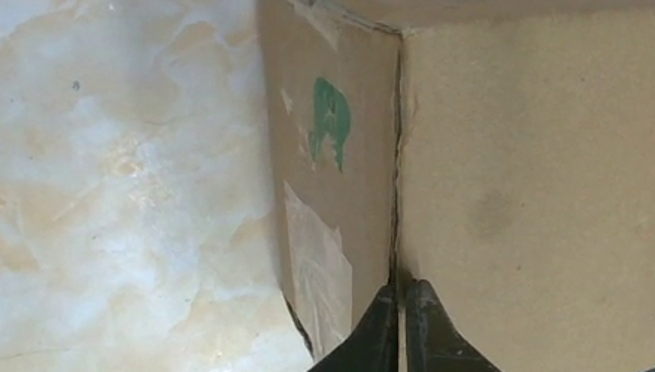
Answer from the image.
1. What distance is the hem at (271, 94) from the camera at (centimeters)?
I can't spot any hem.
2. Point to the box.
(612, 153)
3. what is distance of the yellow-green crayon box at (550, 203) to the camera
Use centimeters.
This image doesn't seem to have a yellow-green crayon box in it.
